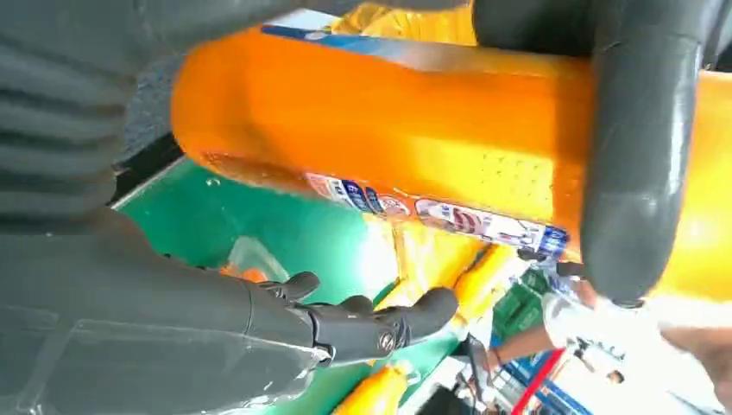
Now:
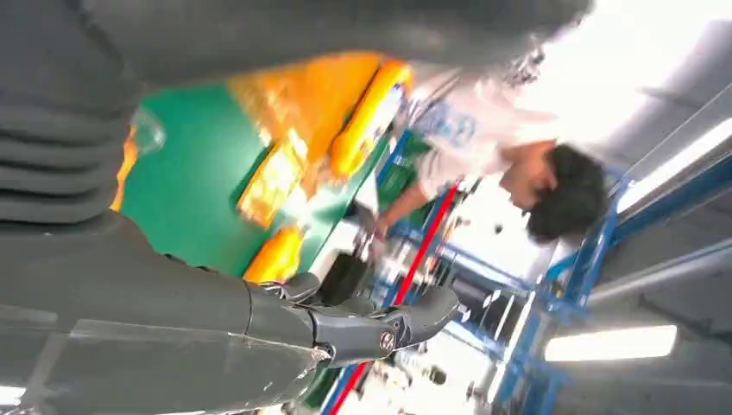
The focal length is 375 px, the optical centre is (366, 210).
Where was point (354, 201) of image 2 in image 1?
[467, 336]
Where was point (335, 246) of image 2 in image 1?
[436, 381]
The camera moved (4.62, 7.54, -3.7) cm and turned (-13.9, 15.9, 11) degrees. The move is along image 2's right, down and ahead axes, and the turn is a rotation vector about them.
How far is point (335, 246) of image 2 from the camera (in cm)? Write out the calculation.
In image 1: (436, 381)
Lens distortion: small
Corrected for the turn = (436, 381) rotated by (13.9, -15.9, -11) degrees = (350, 273)
Parallax in y = 273 - 246 = 27 px
Pixels from centre = 273 - 210 = 63 px
Depth = (focal length × move down - pixels from centre × move ahead) / parallax = (375 × 7.54 - 63 × (-3.7)) / 27 = (2827.5 - (-233.1)) / 27 = 3060.6 / 27 = 113.4 cm
